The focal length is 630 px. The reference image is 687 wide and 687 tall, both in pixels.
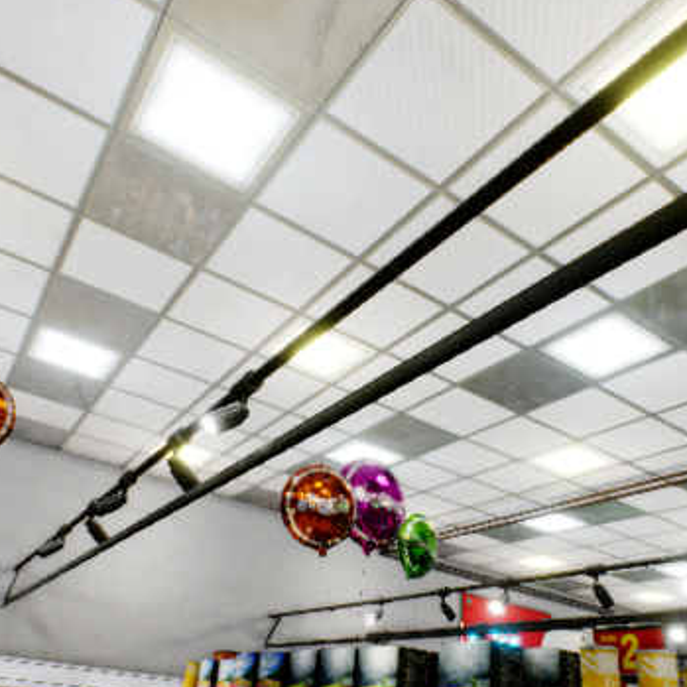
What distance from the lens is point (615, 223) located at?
13.3ft

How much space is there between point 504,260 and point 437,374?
1.72 metres

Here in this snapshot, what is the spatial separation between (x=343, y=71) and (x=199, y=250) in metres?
1.88

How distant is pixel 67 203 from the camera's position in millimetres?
4520

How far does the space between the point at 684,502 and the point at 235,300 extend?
21.5ft

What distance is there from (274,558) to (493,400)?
17.8 ft

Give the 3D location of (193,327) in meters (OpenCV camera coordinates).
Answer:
(-1.33, -0.11, 5.71)

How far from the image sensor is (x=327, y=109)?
11.9ft

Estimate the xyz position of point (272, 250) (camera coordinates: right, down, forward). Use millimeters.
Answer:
(-508, -650, 4690)

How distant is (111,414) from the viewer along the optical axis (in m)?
7.58

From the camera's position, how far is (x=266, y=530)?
10095 millimetres

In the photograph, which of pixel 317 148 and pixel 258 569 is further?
pixel 258 569

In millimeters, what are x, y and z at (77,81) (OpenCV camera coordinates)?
(-1458, -1421, 3667)

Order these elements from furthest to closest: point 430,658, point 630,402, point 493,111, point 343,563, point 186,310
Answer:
1. point 343,563
2. point 630,402
3. point 186,310
4. point 493,111
5. point 430,658

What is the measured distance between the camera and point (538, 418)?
6.46 m

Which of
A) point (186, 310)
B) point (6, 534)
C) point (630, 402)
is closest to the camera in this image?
point (186, 310)

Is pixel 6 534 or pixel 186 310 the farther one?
pixel 6 534

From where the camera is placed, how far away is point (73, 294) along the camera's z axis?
17.9ft

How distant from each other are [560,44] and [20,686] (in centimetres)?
786

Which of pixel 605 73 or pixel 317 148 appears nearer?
pixel 605 73

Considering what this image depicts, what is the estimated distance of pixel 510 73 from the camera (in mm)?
3301

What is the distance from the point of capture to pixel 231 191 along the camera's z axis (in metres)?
4.23

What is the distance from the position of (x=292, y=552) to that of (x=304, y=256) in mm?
6863
